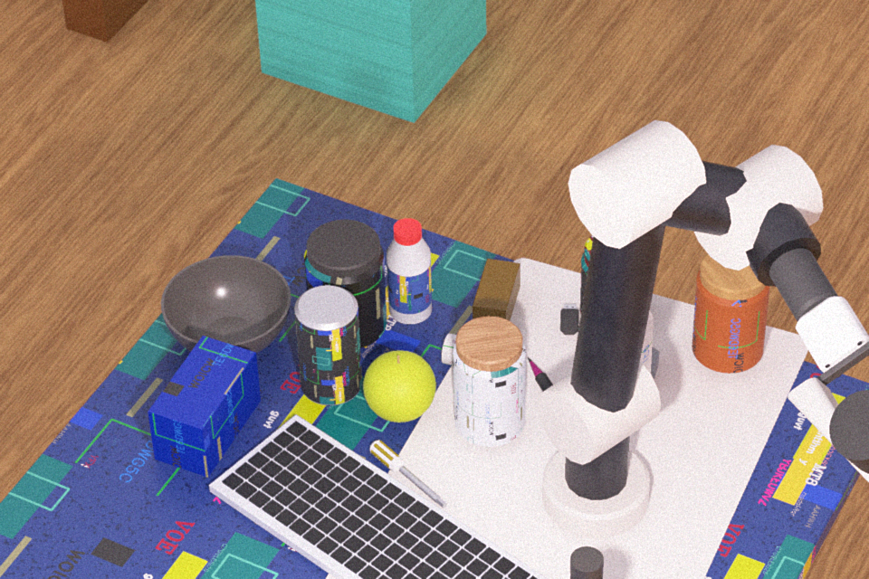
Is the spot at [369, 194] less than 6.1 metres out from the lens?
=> Yes
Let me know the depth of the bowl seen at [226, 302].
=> 2.83 metres
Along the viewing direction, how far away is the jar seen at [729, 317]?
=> 2.69 metres
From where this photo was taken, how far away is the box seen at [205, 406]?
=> 2.63 metres
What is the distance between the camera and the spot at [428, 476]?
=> 2.65 metres
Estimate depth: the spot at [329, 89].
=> 4.26 metres
